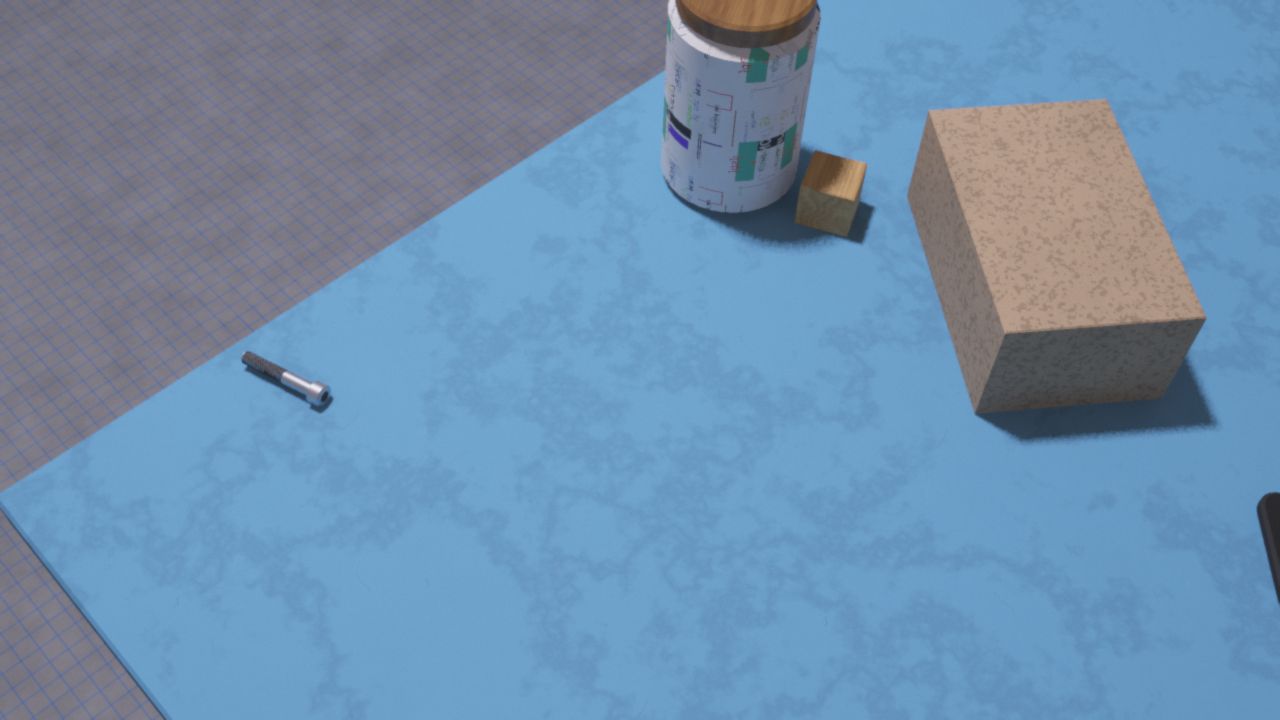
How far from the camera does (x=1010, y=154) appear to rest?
76.8 centimetres

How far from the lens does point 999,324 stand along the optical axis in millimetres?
700

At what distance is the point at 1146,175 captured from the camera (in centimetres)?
86.2

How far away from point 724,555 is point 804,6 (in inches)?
11.49

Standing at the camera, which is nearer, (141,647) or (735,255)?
(141,647)

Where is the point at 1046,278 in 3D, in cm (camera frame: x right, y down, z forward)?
(21.1, -4.2, 71.4)

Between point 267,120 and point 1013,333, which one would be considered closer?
point 1013,333

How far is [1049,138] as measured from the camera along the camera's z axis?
2.547ft

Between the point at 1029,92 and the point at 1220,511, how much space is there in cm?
32.0

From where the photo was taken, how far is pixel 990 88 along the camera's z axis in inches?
35.72

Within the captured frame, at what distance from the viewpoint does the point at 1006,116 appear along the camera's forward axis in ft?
2.580

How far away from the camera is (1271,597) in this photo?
68.7 cm

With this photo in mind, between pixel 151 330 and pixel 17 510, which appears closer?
pixel 17 510

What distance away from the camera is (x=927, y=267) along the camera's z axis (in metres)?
0.813

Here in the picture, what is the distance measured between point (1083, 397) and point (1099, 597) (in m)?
0.117

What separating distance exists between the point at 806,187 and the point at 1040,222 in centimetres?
13.8

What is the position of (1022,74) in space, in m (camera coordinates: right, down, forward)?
(0.254, -0.190, 0.916)

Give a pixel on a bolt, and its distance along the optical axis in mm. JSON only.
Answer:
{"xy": [288, 378], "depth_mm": 742}
